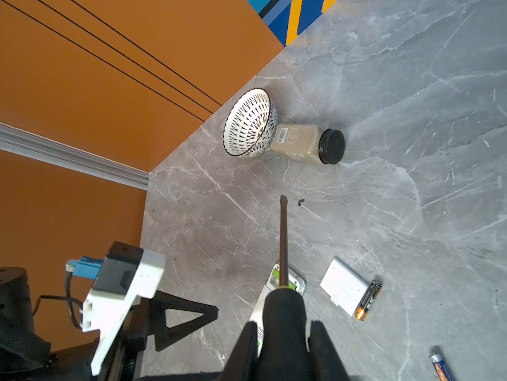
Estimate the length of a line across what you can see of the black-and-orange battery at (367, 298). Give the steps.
Physical span ≈ 4.3 cm
Edges: (358, 318), (377, 281)
Apparent span = √((377 − 358)² + (318 − 281)²) = 42 px
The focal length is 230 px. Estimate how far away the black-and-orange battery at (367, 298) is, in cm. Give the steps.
Distance from the camera = focal length × physical span / apparent span = 230 × 4.3 / 42 = 23.5 cm
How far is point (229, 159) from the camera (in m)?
0.499
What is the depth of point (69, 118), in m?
0.563
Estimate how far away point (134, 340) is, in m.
0.218
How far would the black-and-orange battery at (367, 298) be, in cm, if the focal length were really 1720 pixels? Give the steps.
Distance from the camera = focal length × physical span / apparent span = 1720 × 4.3 / 42 = 176.1 cm
